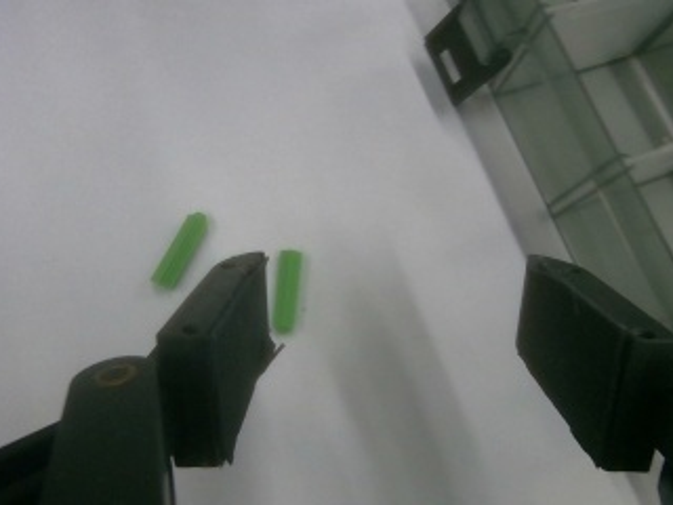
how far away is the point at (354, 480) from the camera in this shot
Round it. ~13 centimetres
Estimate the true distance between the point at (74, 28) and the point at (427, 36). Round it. ~12 centimetres
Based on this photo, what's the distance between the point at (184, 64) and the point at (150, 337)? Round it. ~9 centimetres
